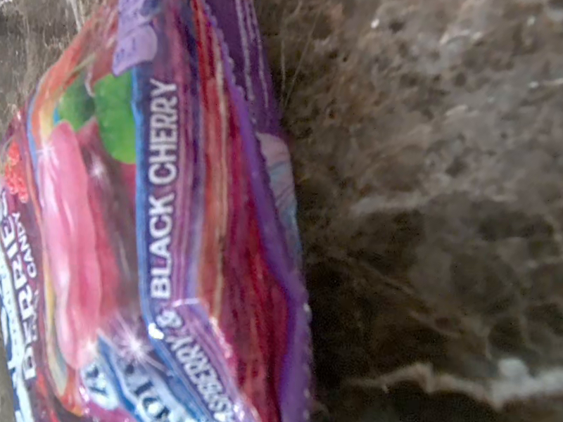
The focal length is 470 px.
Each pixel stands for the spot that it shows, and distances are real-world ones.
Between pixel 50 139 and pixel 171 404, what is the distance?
64mm

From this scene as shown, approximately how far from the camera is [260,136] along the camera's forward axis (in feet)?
0.313

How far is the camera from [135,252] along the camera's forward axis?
90 millimetres

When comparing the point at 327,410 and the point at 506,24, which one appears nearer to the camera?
the point at 506,24

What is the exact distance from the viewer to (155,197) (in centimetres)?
8.8

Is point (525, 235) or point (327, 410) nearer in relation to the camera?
point (525, 235)

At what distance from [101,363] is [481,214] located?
78 millimetres

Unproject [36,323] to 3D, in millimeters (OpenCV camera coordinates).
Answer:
(-63, 26, 127)

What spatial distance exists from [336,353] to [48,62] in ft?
0.594

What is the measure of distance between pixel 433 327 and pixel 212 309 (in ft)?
0.139

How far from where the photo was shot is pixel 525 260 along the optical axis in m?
0.079

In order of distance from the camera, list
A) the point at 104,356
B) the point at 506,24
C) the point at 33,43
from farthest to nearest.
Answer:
the point at 33,43 > the point at 104,356 > the point at 506,24

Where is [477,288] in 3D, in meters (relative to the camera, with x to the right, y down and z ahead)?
(0.035, 0.013, 0.085)

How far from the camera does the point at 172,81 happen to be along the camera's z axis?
0.092 m

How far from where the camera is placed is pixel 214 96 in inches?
3.61

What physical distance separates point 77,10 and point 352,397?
0.560 ft

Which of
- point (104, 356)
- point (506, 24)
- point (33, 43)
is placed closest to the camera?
point (506, 24)

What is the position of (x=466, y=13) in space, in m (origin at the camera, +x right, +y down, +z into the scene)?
(0.033, -0.033, 0.081)

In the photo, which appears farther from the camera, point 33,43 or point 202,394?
point 33,43

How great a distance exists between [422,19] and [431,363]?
0.062 metres

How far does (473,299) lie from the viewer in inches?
3.39

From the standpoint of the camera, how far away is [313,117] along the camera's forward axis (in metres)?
0.108

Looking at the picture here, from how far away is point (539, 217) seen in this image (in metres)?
0.077
